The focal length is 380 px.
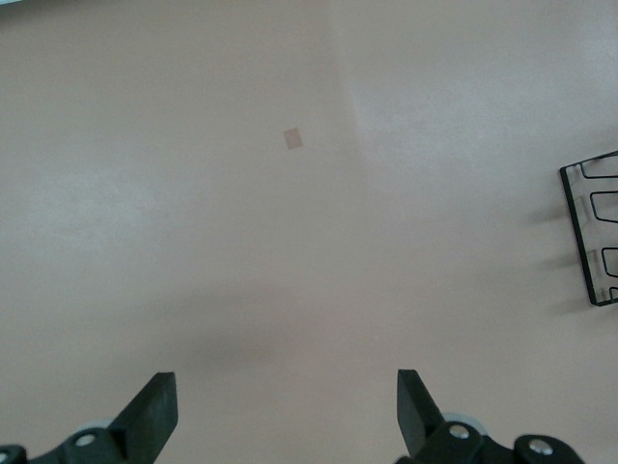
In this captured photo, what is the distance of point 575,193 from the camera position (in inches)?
22.49

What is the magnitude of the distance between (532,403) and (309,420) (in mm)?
365

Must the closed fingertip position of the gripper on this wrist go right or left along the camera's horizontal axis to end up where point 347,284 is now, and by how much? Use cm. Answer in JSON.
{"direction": "right", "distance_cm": 6.6}

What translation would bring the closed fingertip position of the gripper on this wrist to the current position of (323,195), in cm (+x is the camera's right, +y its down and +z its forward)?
(2.9, -12.5, 41.9)

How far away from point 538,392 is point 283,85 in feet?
2.085

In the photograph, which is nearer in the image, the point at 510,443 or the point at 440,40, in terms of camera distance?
the point at 440,40

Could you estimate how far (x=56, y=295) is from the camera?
0.610 meters

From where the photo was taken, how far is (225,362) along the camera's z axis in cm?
61.2

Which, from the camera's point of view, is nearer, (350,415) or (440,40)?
(440,40)

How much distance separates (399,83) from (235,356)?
0.501m

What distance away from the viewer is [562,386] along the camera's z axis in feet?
1.966

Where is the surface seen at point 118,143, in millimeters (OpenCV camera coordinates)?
(-305, -146, 585)

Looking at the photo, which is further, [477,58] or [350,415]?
[350,415]

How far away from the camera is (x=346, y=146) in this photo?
0.575m

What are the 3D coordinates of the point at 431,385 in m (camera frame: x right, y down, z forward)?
(0.194, 0.242, 0.606)

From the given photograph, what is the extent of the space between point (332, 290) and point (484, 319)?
0.246 m

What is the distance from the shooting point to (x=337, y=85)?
56.8 cm

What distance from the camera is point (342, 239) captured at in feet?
1.931

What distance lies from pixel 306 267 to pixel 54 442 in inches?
20.75

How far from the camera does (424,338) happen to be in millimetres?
599

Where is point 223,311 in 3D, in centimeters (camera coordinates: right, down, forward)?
(-14.3, 12.2, 60.5)

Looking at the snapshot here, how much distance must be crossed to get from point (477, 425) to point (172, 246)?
57.5cm

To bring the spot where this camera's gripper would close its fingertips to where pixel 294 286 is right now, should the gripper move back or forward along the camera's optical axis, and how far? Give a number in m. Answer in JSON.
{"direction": "forward", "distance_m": 0.433}

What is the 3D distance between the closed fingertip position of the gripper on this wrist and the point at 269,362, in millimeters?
473

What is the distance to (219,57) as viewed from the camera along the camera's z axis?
1.865 ft
